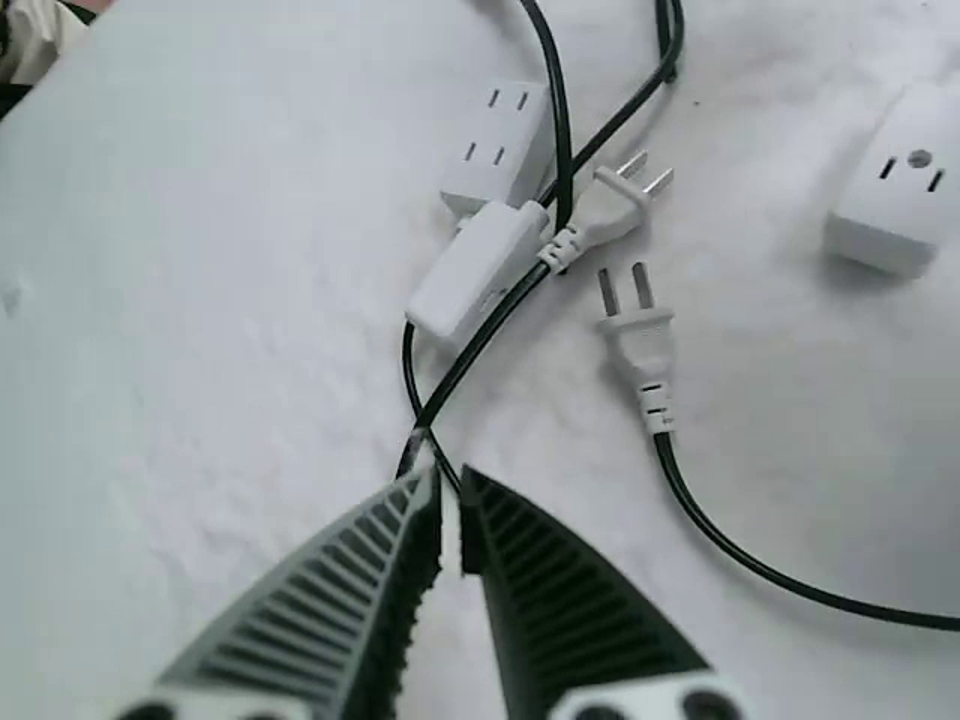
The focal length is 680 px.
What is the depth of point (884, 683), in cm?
16.4
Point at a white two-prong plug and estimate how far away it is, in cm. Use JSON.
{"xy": [638, 339], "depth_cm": 19.8}
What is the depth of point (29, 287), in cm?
29.3
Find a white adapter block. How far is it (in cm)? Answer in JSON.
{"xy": [473, 279], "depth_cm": 19.3}
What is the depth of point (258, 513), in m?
0.235
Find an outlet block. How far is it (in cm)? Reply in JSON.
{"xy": [495, 135], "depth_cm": 21.8}
